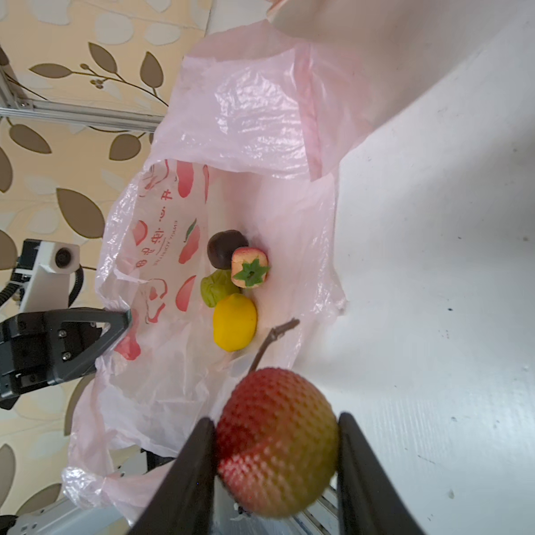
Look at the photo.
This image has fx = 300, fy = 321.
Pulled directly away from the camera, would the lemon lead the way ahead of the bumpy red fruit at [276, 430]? Yes
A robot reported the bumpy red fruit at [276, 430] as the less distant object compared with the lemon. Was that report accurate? Yes
